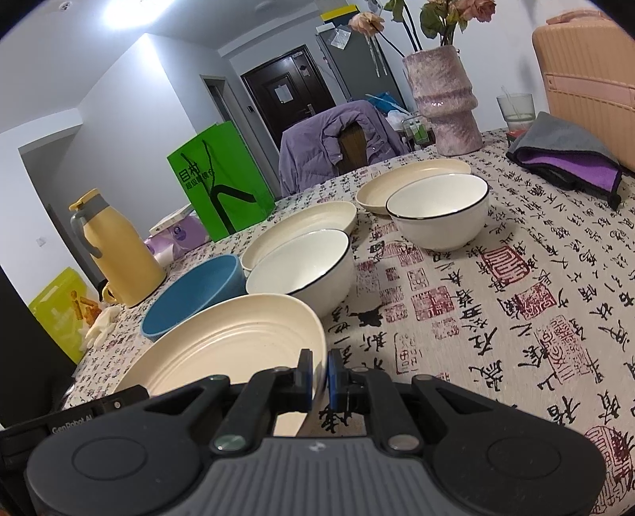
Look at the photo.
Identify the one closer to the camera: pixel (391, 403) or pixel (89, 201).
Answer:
pixel (391, 403)
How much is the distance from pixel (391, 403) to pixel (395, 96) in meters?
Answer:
approx. 3.33 m
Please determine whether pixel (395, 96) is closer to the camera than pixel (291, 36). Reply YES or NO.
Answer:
YES
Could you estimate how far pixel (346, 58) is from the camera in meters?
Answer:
approx. 2.40 m
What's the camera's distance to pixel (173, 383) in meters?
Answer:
approx. 0.21 m
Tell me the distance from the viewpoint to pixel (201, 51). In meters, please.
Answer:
approx. 2.97 m
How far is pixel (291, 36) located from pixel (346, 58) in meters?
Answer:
approx. 2.17 m
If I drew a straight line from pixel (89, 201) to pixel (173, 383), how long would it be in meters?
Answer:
approx. 0.64 m
